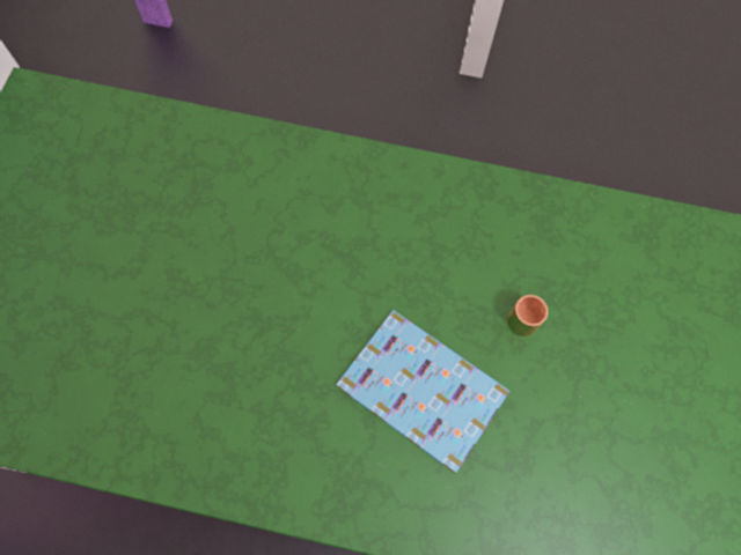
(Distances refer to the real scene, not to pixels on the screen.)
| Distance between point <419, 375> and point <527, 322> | 20.3 cm |
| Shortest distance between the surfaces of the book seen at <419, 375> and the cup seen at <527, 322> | 8.9 cm |
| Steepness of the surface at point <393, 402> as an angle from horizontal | 0° |
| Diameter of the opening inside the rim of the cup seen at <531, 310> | 4.6 cm |
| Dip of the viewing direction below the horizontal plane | 68° |
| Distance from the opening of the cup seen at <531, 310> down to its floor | 5.5 cm |
